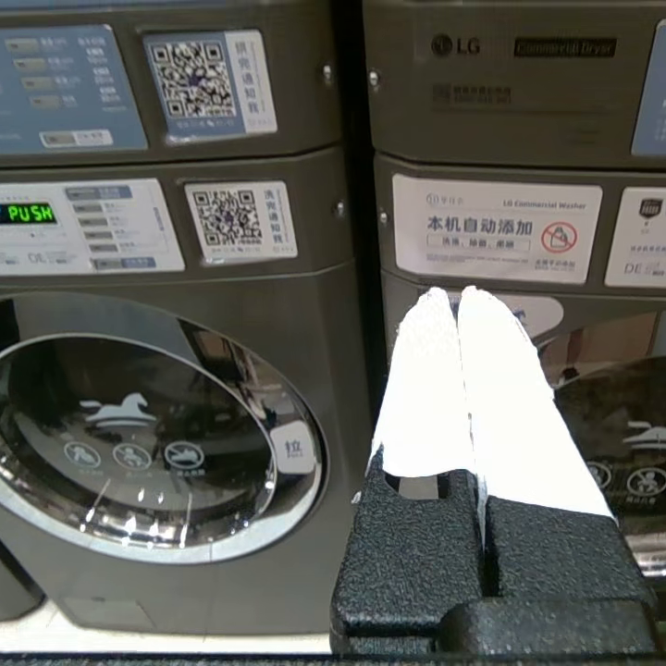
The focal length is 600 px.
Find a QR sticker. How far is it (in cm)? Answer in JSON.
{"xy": [187, 61], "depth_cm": 51.9}
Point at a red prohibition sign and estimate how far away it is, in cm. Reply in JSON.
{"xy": [557, 237], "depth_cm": 58.9}
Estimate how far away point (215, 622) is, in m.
1.195
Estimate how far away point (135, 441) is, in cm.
85.8
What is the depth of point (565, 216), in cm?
57.4
